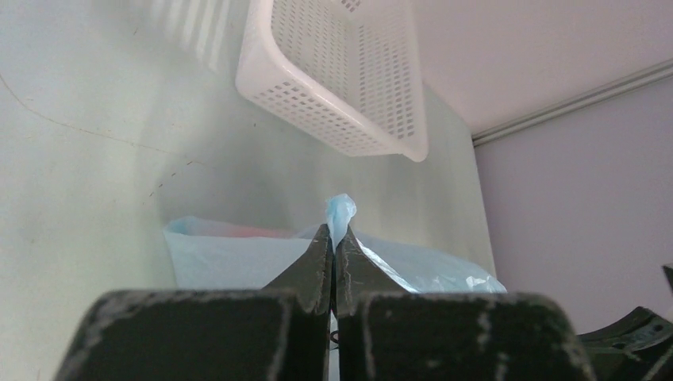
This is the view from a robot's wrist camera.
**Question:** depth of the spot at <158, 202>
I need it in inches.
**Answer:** 10.9

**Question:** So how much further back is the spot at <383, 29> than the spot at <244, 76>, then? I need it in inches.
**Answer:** 8.3

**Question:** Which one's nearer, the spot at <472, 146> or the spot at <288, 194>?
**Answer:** spot at <288, 194>

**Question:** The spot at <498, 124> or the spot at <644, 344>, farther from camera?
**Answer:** spot at <498, 124>

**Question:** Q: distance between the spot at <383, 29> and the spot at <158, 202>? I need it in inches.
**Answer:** 17.4

